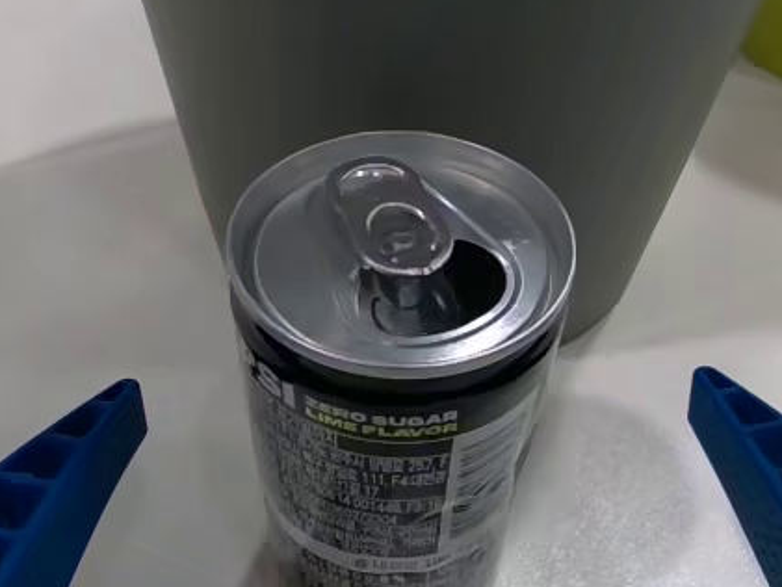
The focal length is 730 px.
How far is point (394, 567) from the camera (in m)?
0.124
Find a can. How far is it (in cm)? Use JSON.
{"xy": [398, 344], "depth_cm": 9.6}
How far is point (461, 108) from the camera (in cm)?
15.2
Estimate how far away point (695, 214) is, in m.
0.280
